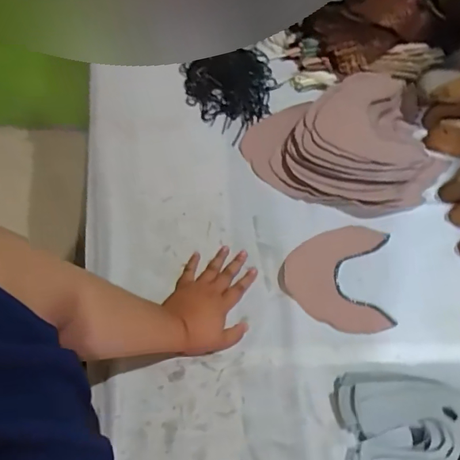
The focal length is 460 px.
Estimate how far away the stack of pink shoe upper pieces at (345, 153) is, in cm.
74.0
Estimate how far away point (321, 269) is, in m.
0.699
